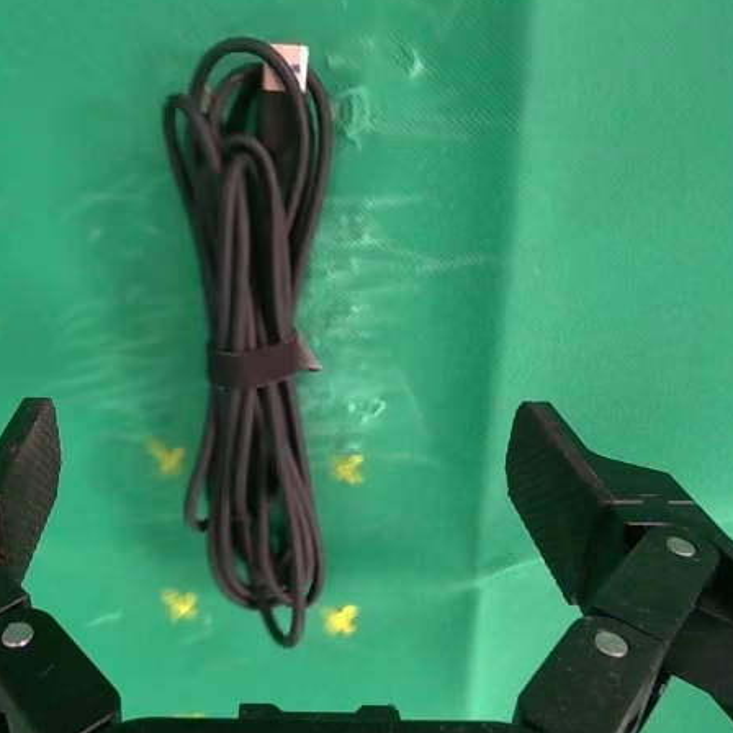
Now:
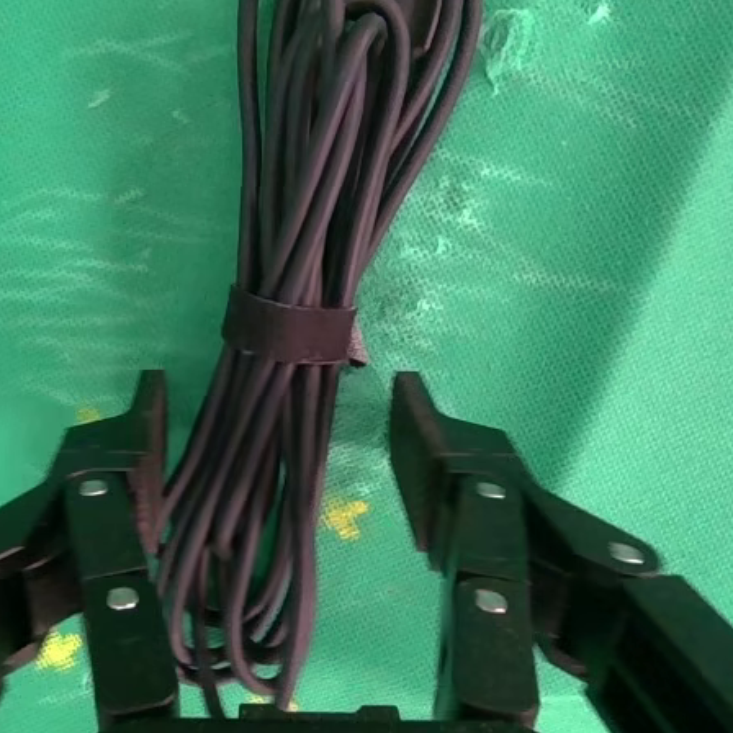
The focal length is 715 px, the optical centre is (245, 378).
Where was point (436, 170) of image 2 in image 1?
[334, 213]
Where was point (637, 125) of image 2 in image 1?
[467, 140]
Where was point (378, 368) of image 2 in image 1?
[338, 360]
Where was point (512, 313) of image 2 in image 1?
[420, 296]
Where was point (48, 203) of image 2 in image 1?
[84, 314]
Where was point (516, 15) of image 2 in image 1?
[354, 94]
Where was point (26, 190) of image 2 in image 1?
[68, 309]
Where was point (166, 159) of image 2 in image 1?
[150, 263]
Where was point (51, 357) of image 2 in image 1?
[116, 412]
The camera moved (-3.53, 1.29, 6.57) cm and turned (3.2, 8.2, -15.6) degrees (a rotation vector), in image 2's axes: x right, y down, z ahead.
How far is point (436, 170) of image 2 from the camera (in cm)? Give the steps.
In image 1: (334, 213)
Lens distortion: small
Corrected for the turn = (334, 213) rotated by (-3.2, -8.2, 15.6) degrees = (267, 271)
Shift in x = 267 − 436 = -169 px
Pixels from centre = 267 − 245 = 22 px
Depth = (focal length × move right − pixels from centre × move ahead) ÷ shift = (715 × (-3.53) − 22 × 6.57) ÷ (-169) = (-2523.95 − 144.54) ÷ (-169) = -2668.49 ÷ (-169) = 15.8 cm
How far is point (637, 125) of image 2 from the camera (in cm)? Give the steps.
In image 1: (467, 140)
Lens distortion: small
Corrected for the turn = (467, 140) rotated by (-3.2, -8.2, 15.6) degrees = (405, 242)
Shift in x = 405 − 637 = -232 px
Pixels from centre = 405 − 245 = 160 px
Depth = (focal length × move right − pixels from centre × move ahead) ÷ shift = (715 × (-3.53) − 160 × 6.57) ÷ (-232) = (-2523.95 − 1051.2) ÷ (-232) = -3575.15 ÷ (-232) = 15.4 cm
